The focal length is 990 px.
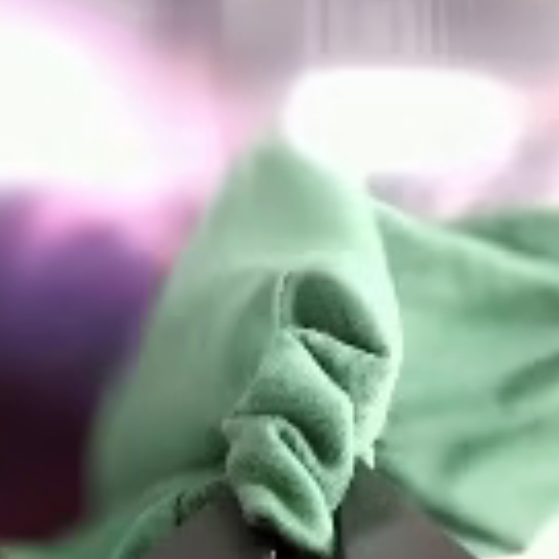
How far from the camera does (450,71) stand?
0.545m

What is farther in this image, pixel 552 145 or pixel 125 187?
pixel 552 145

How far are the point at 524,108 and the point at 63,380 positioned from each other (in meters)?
0.348

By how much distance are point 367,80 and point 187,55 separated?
11.4 cm

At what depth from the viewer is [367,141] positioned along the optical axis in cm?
49.7

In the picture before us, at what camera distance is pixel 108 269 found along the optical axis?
0.391 m

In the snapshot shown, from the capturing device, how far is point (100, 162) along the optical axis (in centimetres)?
38.9

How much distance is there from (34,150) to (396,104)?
211mm

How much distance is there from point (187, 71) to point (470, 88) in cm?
20.4

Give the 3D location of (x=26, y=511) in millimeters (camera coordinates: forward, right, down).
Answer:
(367, -94, 87)

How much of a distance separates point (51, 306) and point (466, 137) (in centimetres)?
27.8

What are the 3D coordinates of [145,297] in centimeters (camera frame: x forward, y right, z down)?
(40.3, -5.4, 0.8)

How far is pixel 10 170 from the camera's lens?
1.192 feet

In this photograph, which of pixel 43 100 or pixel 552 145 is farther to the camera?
pixel 552 145

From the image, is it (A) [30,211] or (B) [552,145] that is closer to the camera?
(A) [30,211]

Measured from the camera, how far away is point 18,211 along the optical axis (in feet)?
1.198

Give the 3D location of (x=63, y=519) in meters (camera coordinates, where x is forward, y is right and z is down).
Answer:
(0.378, -0.083, 0.093)

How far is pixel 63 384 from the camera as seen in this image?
0.378m

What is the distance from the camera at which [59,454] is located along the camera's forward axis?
37.7 cm

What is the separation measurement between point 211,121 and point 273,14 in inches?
2.48

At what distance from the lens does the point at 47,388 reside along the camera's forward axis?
373 millimetres
